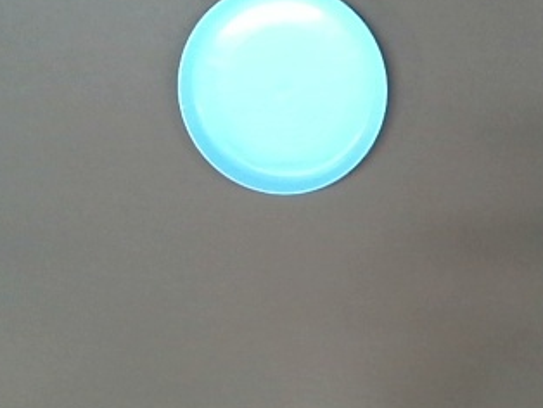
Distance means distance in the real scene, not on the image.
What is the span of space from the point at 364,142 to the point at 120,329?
312 millimetres

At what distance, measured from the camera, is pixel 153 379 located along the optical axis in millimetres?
704

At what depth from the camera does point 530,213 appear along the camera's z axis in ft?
1.95

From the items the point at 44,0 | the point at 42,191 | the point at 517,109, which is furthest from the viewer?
the point at 42,191

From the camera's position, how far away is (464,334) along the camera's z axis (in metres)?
0.63

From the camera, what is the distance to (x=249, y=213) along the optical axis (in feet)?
2.11

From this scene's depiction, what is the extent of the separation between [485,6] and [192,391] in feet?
1.54

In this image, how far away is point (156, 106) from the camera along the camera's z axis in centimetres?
63.3

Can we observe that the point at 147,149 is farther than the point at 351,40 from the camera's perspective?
Yes

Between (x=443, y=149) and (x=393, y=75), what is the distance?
81mm

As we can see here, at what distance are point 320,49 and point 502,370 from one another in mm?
354

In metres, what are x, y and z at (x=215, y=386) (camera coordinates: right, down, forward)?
(-0.056, 0.186, 0.693)

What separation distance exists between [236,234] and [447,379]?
0.826ft

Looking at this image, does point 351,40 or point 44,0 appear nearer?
point 351,40

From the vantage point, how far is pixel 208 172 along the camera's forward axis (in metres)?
0.64

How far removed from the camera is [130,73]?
0.63 m

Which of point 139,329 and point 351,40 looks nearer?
point 351,40

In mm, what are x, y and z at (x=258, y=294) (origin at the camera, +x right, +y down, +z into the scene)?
(-11, 88, 661)

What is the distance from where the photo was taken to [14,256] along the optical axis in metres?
0.70

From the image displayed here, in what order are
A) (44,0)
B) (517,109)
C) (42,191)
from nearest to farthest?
(517,109) < (44,0) < (42,191)

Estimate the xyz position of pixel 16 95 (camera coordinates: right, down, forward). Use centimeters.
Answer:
(-23.5, -10.1, 65.5)

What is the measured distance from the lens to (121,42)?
624 millimetres

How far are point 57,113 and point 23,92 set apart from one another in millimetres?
37
